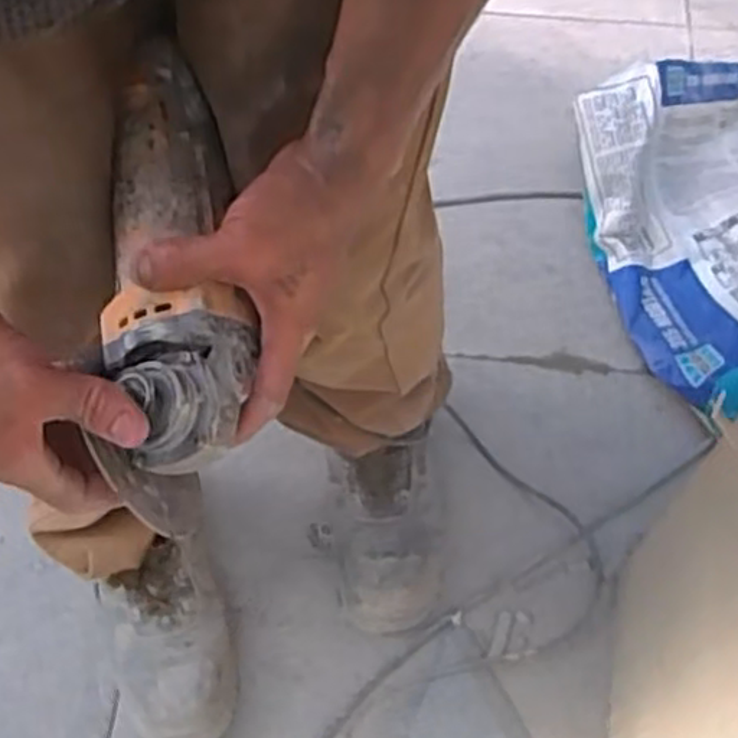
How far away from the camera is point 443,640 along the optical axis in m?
0.839

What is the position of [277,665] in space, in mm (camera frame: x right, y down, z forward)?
(-87, 283, 830)

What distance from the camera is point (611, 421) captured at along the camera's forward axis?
100.2 cm

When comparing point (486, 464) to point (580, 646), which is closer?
point (580, 646)

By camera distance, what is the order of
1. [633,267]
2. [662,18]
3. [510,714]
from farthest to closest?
1. [662,18]
2. [633,267]
3. [510,714]

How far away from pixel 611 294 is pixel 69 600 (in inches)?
27.56

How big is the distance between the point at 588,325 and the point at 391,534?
38.7cm

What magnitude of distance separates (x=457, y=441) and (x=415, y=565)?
18.5 centimetres

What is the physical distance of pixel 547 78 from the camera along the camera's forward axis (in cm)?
128.0

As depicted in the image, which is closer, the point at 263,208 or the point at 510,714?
the point at 263,208

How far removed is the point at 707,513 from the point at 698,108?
664mm

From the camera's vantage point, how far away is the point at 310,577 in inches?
35.35

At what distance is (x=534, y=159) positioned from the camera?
1208mm

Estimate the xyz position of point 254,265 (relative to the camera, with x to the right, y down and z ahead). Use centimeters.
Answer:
(-5.3, -4.7, 42.1)

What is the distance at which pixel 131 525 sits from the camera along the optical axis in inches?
27.98

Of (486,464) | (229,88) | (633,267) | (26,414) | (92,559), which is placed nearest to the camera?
(26,414)

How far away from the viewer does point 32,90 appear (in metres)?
0.425

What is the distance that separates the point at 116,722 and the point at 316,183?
0.602m

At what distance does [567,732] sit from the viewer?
0.814 m

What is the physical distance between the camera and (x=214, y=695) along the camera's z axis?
2.574 feet

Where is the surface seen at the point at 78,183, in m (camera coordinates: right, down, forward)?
(-0.144, -0.091, 0.450)

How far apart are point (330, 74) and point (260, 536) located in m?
0.595

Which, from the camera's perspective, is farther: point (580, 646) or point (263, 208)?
point (580, 646)
